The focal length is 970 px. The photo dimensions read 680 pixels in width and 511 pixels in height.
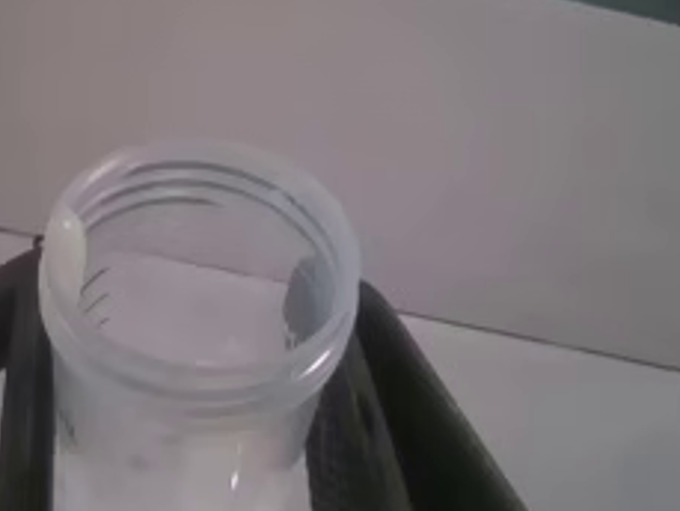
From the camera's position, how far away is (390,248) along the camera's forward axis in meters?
1.202

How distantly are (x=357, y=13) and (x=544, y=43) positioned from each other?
0.722ft

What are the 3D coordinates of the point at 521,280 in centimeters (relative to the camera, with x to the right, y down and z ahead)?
(20.7, 3.3, 124.9)

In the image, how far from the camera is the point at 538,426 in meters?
1.211

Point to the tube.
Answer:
[188,473]

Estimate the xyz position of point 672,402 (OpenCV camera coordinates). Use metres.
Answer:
(0.390, 0.183, 1.294)

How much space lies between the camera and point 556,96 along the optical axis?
1.226 metres

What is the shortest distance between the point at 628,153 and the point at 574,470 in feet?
1.239

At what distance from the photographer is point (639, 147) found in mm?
1262

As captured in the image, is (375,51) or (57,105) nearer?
(57,105)

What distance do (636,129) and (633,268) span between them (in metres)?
0.165

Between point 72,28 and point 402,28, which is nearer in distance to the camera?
point 72,28

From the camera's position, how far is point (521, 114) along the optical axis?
1.219 metres

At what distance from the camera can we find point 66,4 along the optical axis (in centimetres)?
106.2

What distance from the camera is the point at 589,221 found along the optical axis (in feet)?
4.138

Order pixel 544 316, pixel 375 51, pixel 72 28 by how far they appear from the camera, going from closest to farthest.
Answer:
pixel 72 28 < pixel 375 51 < pixel 544 316

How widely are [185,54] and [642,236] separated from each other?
590mm

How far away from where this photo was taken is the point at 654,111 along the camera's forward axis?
1.259m
